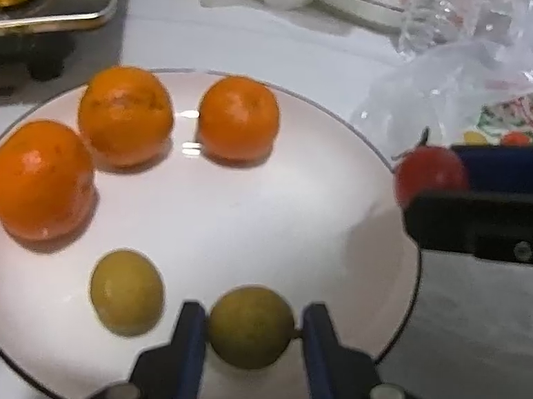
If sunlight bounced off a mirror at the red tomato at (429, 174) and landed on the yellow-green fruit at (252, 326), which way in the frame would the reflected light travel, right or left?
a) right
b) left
b
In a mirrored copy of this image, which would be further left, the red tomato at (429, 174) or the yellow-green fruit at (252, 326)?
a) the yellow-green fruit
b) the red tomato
b
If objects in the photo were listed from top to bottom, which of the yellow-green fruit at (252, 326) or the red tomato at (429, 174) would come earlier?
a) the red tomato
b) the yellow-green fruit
a
